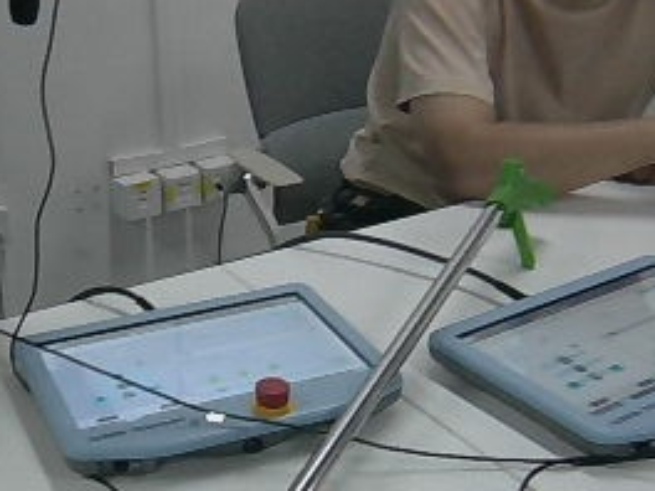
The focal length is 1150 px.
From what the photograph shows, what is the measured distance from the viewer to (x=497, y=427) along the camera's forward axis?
0.90 m

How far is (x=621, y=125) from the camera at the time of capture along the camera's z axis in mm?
1288

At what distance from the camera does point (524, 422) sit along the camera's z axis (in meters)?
0.90

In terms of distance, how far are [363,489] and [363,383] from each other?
9.0cm

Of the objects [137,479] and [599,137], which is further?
[599,137]

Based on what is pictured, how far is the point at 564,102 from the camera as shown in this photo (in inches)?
56.75

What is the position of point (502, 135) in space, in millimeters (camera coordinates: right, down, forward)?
(186, -117, 1300)

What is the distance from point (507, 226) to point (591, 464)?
0.38m

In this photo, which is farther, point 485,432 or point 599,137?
point 599,137

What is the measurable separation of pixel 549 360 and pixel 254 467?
259 millimetres

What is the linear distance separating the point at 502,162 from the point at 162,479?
0.61 metres

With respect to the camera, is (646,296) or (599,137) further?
(599,137)

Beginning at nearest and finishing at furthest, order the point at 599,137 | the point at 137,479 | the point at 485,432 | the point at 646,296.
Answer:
1. the point at 137,479
2. the point at 485,432
3. the point at 646,296
4. the point at 599,137

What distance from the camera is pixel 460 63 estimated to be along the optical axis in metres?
1.33

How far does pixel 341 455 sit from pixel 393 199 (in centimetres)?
68.0

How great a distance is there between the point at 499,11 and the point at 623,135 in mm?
221

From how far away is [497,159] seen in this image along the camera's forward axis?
1.29 m

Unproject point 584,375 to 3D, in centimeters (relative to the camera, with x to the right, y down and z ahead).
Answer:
(19.9, 10.3, 92.3)

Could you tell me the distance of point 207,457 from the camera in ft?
2.78

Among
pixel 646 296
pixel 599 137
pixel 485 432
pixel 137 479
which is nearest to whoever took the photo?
pixel 137 479

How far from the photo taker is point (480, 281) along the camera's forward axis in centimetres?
109.8

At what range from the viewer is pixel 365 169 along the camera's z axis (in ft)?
4.96

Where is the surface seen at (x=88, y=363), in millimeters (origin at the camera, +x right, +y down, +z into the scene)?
(-192, 94, 910)
